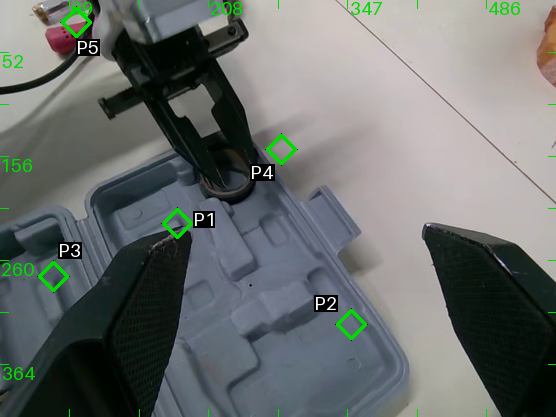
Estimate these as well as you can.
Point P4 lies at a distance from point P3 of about 7.0 in.
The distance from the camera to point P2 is 8.0 in.
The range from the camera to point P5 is 12.6 in.
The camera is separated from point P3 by 8.2 in.
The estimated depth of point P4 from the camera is 10.6 in.
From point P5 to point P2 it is 14.2 in.
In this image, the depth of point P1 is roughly 9.0 in.
